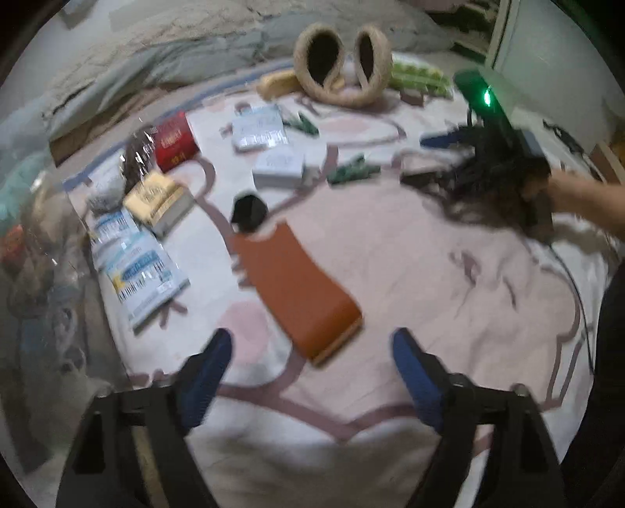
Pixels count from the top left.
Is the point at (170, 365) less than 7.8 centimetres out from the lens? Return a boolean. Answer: false
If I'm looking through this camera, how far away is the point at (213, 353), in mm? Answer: 92 millimetres
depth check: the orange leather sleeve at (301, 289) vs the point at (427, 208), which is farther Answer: the point at (427, 208)
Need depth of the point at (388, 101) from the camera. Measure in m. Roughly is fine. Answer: 0.33 metres
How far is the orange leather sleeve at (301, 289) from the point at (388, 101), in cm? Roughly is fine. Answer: 37 centimetres
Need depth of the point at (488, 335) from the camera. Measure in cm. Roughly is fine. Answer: 15 centimetres
